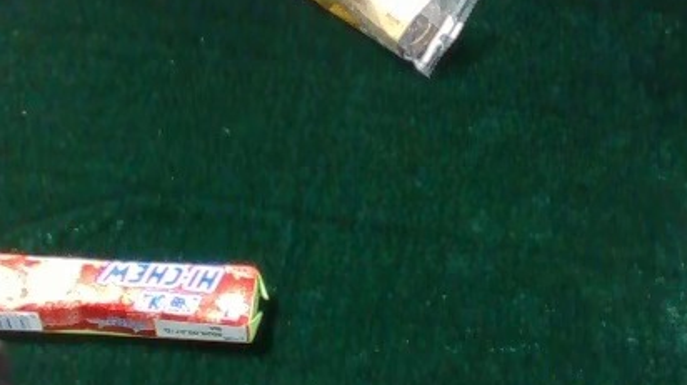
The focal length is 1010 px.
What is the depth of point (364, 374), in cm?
42.2
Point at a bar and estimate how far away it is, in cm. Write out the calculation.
Location: (102, 295)
Edge pixels: (101, 334), (105, 261)
Apparent size = √((105 - 101)² + (334 - 261)²) = 73 px
Physical size ≈ 3.0 cm
Distance = focal length · physical size / apparent size = 1010 · 3.0 / 73 = 41.5 cm
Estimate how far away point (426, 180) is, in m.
0.494
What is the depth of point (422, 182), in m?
0.493
